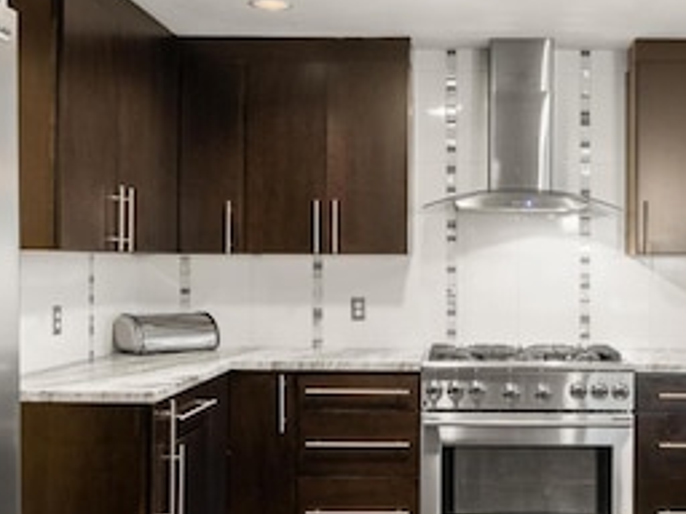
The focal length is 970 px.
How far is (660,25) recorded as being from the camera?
4033 mm

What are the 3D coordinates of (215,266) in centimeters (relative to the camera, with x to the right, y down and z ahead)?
(-61, 5, 483)

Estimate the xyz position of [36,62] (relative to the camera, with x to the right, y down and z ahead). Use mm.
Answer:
(-964, -616, 3236)

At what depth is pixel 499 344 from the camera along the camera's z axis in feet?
15.2

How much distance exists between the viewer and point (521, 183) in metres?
4.42

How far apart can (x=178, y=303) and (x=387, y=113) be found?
138cm

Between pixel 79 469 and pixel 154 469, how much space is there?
0.74 feet

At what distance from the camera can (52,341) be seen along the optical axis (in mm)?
3753

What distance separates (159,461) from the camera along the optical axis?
3223mm

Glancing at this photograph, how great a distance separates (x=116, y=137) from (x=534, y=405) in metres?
1.97

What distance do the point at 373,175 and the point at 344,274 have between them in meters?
0.58

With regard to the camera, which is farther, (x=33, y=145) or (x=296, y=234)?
(x=296, y=234)

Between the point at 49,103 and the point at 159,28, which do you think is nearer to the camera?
the point at 49,103

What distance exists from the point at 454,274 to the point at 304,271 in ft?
2.41

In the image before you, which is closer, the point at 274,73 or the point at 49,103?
the point at 49,103

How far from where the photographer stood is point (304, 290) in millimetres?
4774

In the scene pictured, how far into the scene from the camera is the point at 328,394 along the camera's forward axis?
13.5ft

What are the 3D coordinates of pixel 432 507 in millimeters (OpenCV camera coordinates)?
(382, 1055, 4025)

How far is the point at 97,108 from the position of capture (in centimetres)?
357

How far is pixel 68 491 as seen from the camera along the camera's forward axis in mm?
3106

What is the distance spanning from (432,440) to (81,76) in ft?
6.46
